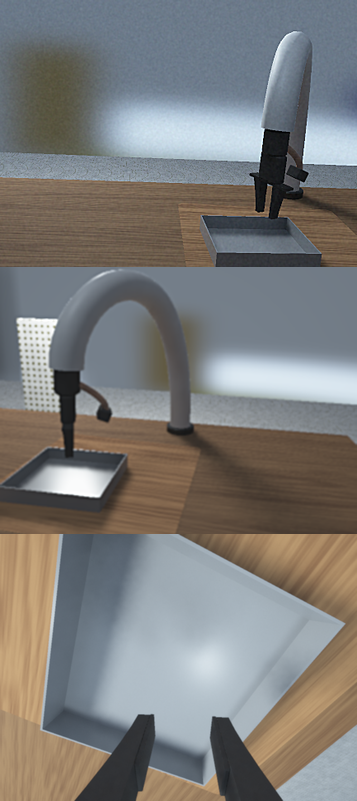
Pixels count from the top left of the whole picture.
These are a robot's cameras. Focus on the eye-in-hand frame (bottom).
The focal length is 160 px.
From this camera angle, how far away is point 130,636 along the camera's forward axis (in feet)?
0.496

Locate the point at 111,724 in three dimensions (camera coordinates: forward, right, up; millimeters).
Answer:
(198, -86, -72)

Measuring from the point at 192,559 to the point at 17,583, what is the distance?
15.8 centimetres

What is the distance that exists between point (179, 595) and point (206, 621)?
0.106 feet

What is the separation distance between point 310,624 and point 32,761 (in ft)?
1.316

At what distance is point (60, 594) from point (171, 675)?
0.113 m

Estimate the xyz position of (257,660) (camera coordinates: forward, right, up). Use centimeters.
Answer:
(15.4, 7.8, 0.7)

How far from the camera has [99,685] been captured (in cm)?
17.5

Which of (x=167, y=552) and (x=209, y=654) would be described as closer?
(x=167, y=552)

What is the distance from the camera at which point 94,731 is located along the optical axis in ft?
0.612

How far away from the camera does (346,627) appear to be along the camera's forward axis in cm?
14.0

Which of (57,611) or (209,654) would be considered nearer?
(57,611)

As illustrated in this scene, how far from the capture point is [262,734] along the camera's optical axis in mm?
194

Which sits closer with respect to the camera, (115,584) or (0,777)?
(115,584)

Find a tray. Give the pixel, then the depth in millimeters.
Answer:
(168, 646), 153 millimeters

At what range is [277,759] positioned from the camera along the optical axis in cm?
21.0

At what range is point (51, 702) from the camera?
16.2 centimetres

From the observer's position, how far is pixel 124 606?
14.1 centimetres
